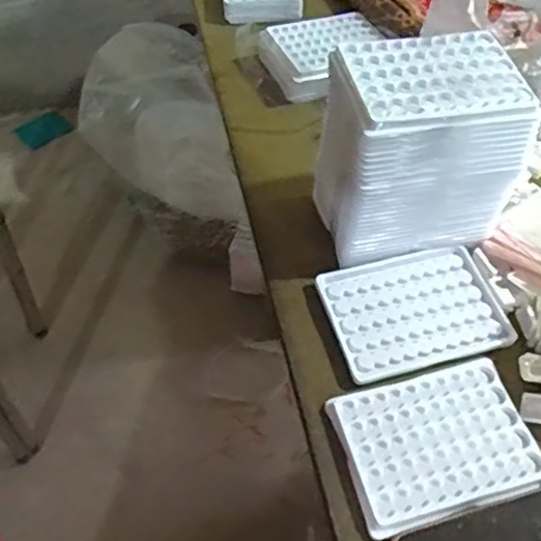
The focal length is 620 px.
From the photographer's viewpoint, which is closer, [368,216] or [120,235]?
[368,216]

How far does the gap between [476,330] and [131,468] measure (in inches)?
34.76

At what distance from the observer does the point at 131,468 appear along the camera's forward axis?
3.894 ft

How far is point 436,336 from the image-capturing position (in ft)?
1.547

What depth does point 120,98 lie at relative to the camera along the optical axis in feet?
4.399

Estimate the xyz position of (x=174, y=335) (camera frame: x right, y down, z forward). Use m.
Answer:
(-0.203, 0.134, 1.332)

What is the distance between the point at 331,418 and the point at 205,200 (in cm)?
92.3

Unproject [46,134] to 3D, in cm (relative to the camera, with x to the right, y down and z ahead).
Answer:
(-65.1, -39.7, 178.6)

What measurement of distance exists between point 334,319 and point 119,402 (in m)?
0.886

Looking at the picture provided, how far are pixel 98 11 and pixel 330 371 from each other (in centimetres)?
149.4

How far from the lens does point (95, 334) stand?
134.2 centimetres

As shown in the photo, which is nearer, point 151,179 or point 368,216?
point 368,216

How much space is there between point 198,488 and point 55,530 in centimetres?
24.9

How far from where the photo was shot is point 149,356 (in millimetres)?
1318

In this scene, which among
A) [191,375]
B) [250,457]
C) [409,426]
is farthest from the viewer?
[191,375]

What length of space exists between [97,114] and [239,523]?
855 millimetres

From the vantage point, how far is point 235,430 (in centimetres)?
120.8

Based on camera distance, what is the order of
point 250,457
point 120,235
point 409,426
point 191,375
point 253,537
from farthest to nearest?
point 120,235, point 191,375, point 250,457, point 253,537, point 409,426

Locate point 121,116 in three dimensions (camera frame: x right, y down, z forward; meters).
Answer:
(-0.310, -0.322, 1.278)

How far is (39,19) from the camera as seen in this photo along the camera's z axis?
1648mm

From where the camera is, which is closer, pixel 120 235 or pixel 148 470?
pixel 148 470

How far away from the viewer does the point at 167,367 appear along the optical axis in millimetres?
1304

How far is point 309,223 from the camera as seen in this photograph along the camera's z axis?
1.780ft
